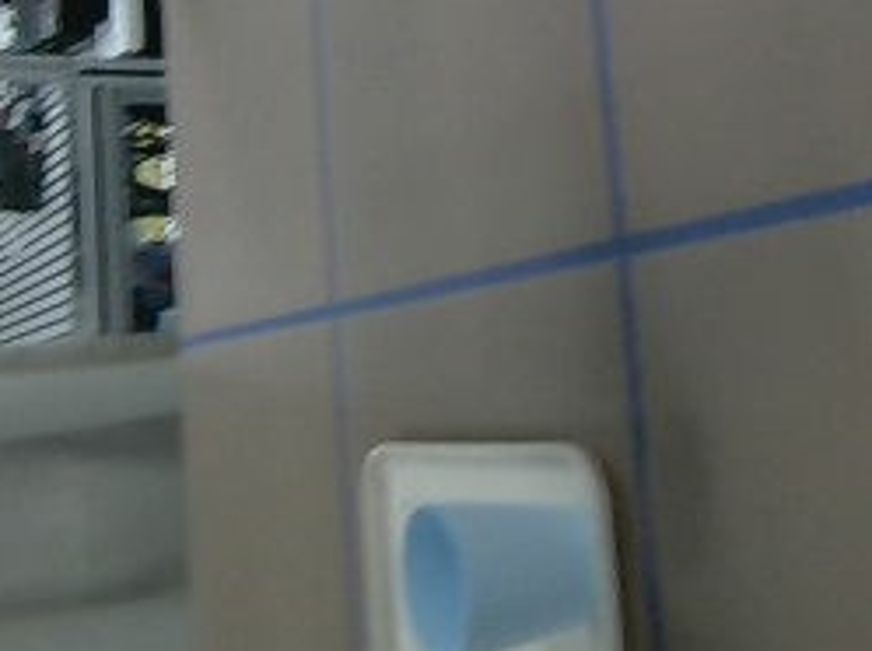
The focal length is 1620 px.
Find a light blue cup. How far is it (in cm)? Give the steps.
Pixel: (499, 575)
Edges: (500, 505), (500, 649)
Size in the image = 649 − 505 = 144 px
True size ≈ 6.8 cm
Depth = focal length × true size / size in the image = 1620 × 6.8 / 144 = 76.5 cm
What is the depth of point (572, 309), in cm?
85.8
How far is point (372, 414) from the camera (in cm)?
111.2
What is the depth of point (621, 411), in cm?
80.6
